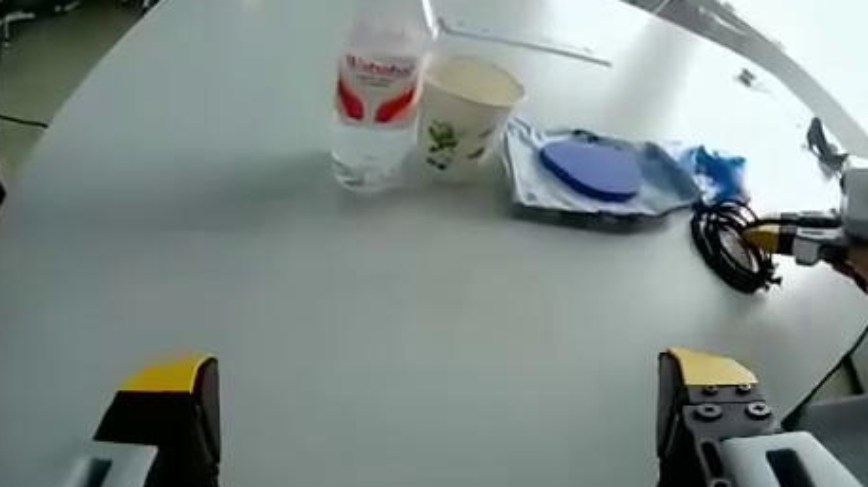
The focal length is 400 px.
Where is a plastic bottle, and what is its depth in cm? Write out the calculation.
Position in the image: (389, 44)
Endpoints: (343, 50), (423, 67)
Span in the image = sqrt((423 - 343)^2 + (67 - 50)^2) = 82 px
Actual span: about 4.5 cm
Distance = focal length * actual span / span in the image = 400 * 4.5 / 82 = 22.0 cm
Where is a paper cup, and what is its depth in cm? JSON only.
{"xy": [469, 101], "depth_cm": 24.6}
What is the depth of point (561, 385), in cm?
20.6
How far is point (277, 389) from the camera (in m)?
0.17
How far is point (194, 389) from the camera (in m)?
0.08
